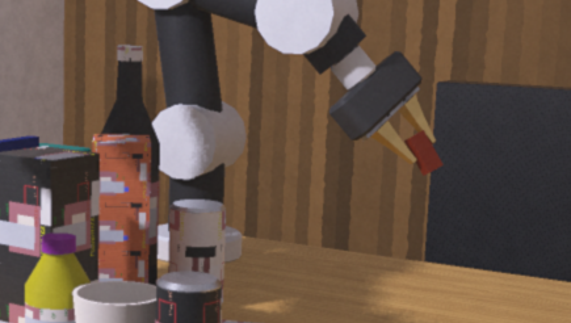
(1) Give the 3D distance separating pixel (465, 191) and the block at (423, 152).
A. 153 cm
B. 83 cm
Solution: A.
(2) Give the 3D distance separating pixel (557, 150) and pixel (171, 114).
A. 54 cm
B. 158 cm
C. 92 cm
Solution: B.
(3) Give the 3D distance separating pixel (137, 311) and pixel (369, 62).
A. 28 cm
B. 61 cm
C. 13 cm
D. 6 cm
Solution: B.
(4) Give the 3D distance separating pixel (95, 142) and pixel (185, 109).
A. 30 cm
B. 22 cm
Solution: A.
(5) Find the depth of the block at (423, 152).
A. 138 cm
B. 291 cm
Solution: A.
(6) Tell me if pixel (137, 311) is beyond 60 cm from the camera.
A. Yes
B. No
Solution: A.
